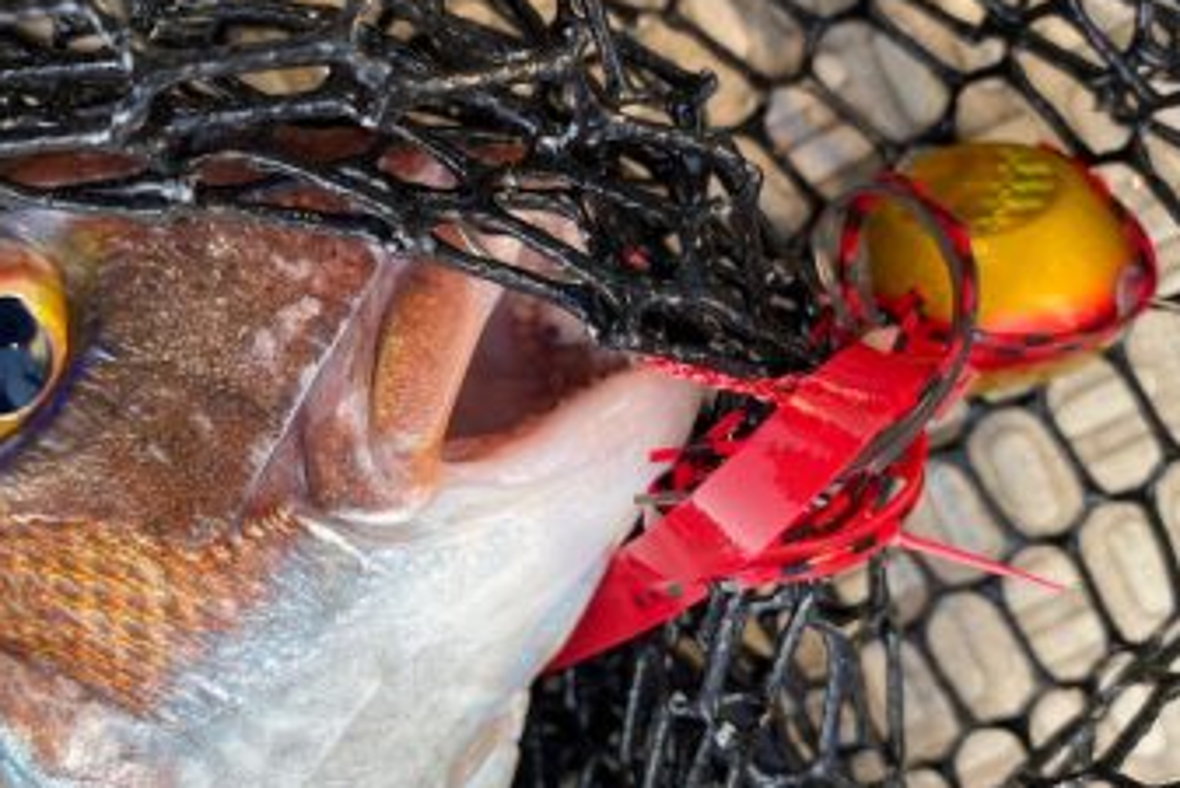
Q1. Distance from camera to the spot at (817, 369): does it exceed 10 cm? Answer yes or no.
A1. Yes

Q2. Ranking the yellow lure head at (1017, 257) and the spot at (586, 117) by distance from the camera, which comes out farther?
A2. The yellow lure head at (1017, 257)

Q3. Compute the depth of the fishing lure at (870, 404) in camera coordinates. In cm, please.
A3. Approximately 26.2 cm

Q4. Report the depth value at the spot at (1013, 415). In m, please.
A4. Approximately 0.335 m

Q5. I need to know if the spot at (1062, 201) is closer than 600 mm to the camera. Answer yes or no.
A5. Yes

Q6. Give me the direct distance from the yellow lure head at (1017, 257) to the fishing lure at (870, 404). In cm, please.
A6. Approximately 3.8 cm

